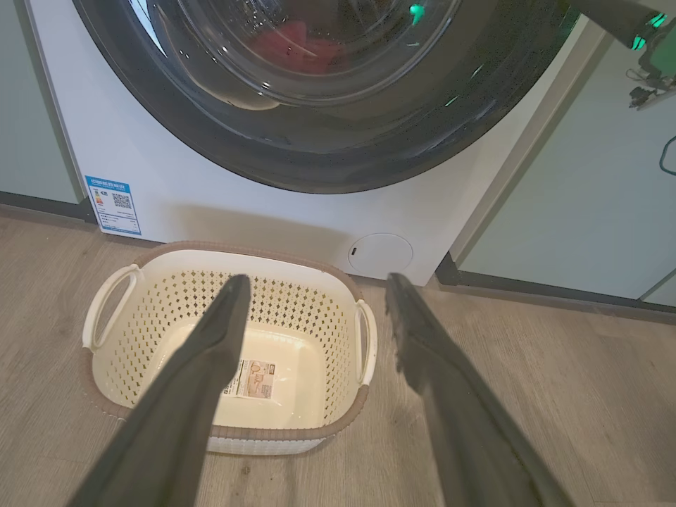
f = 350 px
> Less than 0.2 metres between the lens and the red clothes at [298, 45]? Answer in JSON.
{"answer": false}
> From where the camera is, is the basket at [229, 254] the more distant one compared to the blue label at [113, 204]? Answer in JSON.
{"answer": false}
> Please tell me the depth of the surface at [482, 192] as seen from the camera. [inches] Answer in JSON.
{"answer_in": 20.0}
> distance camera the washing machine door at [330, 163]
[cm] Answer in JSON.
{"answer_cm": 42.8}
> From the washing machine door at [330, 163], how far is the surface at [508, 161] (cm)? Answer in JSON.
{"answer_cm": 24.7}
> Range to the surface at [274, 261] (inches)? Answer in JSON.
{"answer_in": 18.9}
